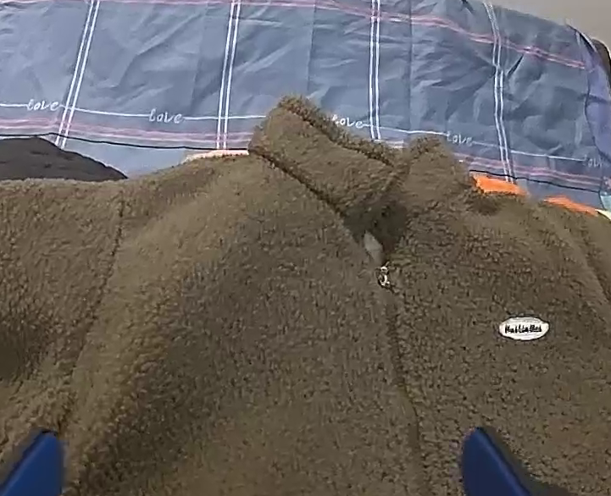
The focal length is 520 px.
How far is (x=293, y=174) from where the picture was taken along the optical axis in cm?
42.1

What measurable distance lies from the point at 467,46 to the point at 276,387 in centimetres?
107.0

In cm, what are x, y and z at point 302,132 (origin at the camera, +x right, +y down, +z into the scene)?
(-0.1, -10.0, 44.4)

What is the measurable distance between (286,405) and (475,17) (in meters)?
1.15

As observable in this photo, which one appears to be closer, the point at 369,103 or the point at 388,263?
the point at 388,263

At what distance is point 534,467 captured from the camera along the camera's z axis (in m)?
0.28

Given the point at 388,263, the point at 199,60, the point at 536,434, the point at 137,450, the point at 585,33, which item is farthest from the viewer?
the point at 585,33

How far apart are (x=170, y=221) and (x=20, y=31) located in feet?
3.00

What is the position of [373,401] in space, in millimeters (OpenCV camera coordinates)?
(44, 96, 317)

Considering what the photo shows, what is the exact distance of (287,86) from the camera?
1.06m

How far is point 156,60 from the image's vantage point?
1.02 meters

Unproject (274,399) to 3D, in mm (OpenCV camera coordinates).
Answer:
(-18, 90, 303)

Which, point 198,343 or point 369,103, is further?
point 369,103

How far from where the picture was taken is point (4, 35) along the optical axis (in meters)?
0.96

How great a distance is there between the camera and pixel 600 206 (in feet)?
3.55

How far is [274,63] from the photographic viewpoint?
1058mm

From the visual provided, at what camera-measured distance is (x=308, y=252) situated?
0.39 metres

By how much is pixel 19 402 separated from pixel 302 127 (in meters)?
0.31

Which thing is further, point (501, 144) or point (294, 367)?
point (501, 144)

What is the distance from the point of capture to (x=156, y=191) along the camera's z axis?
42.1 cm

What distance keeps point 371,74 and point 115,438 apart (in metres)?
0.99

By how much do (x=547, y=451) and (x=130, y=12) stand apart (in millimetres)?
1111

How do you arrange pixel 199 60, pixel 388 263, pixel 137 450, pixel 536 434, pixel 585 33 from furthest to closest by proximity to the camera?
1. pixel 585 33
2. pixel 199 60
3. pixel 388 263
4. pixel 536 434
5. pixel 137 450
